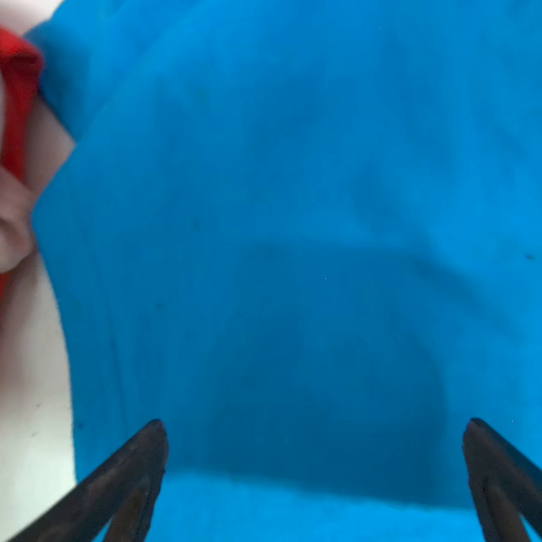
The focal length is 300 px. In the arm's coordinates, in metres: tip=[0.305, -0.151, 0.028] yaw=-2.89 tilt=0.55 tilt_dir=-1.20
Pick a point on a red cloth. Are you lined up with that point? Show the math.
Red cloth: pixel (15, 84)
Going straight down, the gripper lands at: (314, 419)
Offset right in the picture: about -0.106 m
Offset up in the picture: about 0.113 m
Picture right, in the arm's axes = (cos(yaw), sin(yaw)) = (cos(-2.89), sin(-2.89)) = (-0.969, -0.249)
Picture up, in the arm's axes = (-sin(yaw), cos(yaw)) = (0.249, -0.969)
Move = offset right * picture right + offset up * picture up = -0.106 * (-0.969, -0.249) + 0.113 * (0.249, -0.969) = (0.131, -0.083) m
Goal = tip + move = (0.305, -0.151) + (0.131, -0.083) = (0.436, -0.234) m
Distance to move = sqrt(0.131^2 + (-0.083)^2) = 0.155 m
Lined up (within 0.02 m)? 0.155 >= 0.02, so no
